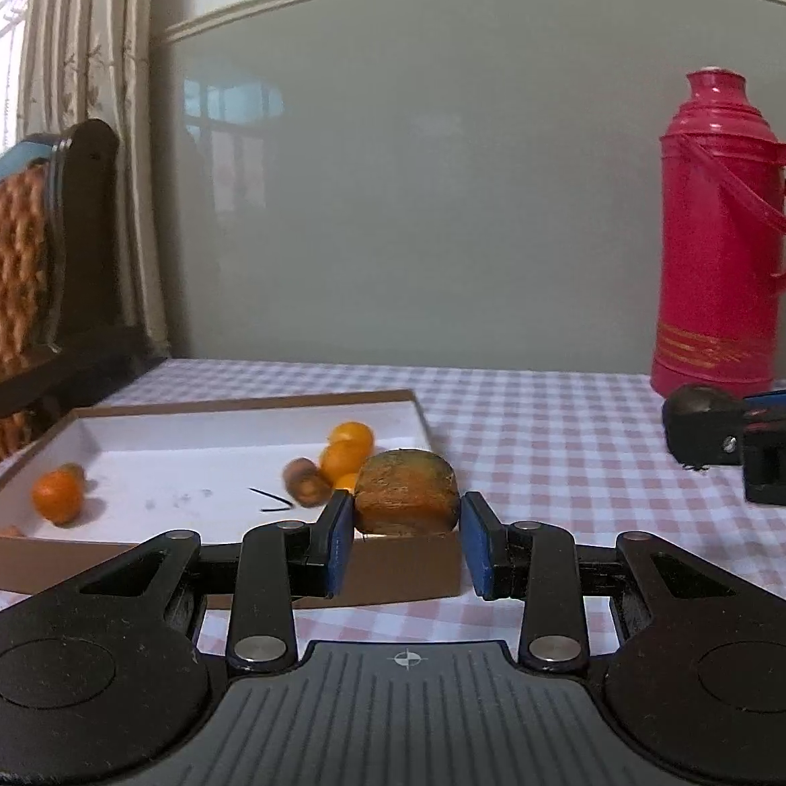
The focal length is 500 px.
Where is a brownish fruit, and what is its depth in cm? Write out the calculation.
Location: (406, 489)
Edges: (355, 492), (458, 492)
Size in the image = 458 - 355 = 103 px
Real size ~ 3.0 cm
Depth = focal length * real size / size in the image = 500 * 3.0 / 103 = 14.6 cm
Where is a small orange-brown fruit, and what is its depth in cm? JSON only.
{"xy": [55, 493], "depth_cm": 28.9}
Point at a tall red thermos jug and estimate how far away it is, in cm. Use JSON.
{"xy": [727, 189], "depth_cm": 36.7}
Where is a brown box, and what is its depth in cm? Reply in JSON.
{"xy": [163, 465], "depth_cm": 39.2}
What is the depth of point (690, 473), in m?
0.35
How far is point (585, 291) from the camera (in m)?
0.59
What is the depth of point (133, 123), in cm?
60.6
